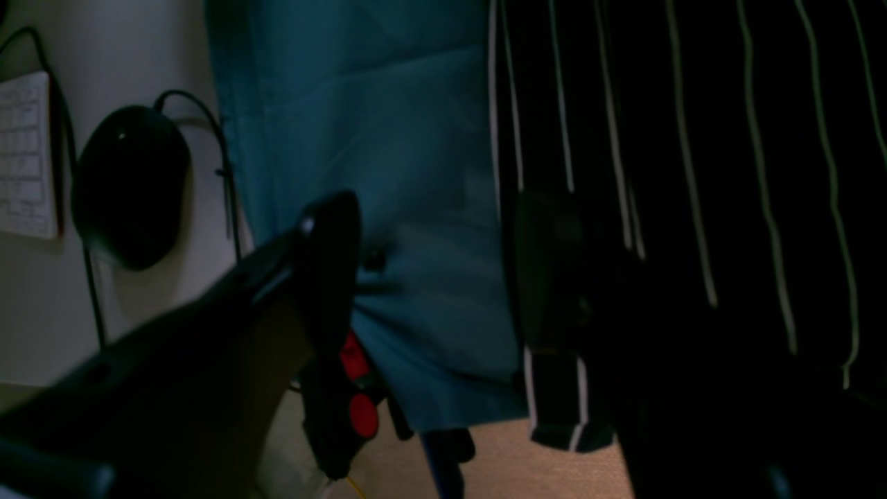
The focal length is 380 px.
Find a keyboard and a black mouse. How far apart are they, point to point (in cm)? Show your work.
Keyboard: pixel (29, 219), depth ≈ 28.6 cm
Black mouse: pixel (130, 168), depth ≈ 23.4 cm
Difference across the image ≈ 12.9 cm
Depth difference = 28.6 - 23.4 = 5.2 cm
Distance = sqrt(difference across the image^2 + depth difference^2) = sqrt(12.9^2 + 5.2^2) = 13.9 cm
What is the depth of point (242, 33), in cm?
22.7
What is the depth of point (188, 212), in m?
0.25
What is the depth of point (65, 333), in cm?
29.6
